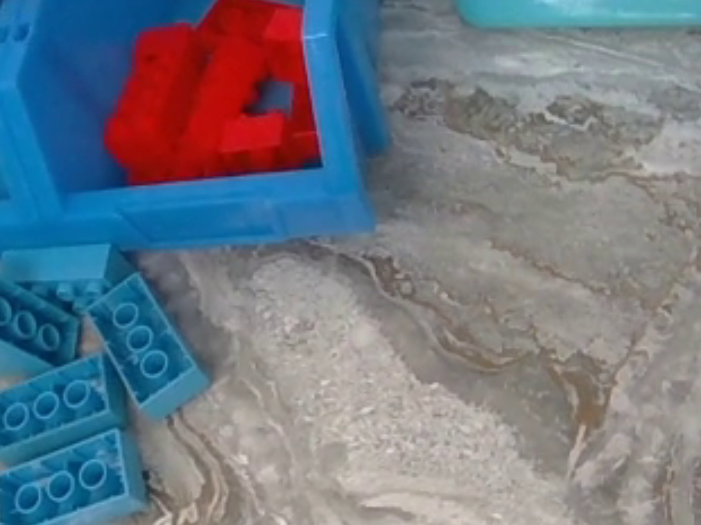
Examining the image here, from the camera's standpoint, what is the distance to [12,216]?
40.7cm

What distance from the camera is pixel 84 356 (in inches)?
15.60

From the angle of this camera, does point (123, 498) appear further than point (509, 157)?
No

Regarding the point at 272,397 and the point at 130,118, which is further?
the point at 130,118

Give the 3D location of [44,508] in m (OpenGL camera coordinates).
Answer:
(-0.132, -0.106, -0.367)

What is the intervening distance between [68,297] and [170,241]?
0.06 m

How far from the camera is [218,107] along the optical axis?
43.8 centimetres

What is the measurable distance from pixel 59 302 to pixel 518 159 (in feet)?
0.76

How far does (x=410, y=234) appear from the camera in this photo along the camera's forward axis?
1.360ft

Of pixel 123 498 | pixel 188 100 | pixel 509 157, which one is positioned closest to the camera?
pixel 123 498

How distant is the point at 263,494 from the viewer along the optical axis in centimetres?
36.8

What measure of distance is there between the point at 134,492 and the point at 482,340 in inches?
6.27

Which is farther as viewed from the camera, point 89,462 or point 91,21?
point 91,21

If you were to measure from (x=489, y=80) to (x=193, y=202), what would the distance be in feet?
0.53

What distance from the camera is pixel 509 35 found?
458 millimetres

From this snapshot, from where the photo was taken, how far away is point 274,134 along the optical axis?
0.42 metres

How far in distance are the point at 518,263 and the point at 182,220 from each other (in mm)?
149

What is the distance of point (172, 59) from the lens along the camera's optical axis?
45.4 centimetres

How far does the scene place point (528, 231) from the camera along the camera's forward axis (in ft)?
1.31

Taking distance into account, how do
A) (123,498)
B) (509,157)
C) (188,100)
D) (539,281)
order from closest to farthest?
1. (123,498)
2. (539,281)
3. (509,157)
4. (188,100)

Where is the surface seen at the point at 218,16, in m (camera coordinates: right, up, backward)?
(-0.073, 0.135, -0.482)

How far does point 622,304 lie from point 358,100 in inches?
5.49

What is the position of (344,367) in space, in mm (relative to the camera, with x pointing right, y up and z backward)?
(-3, -46, -389)
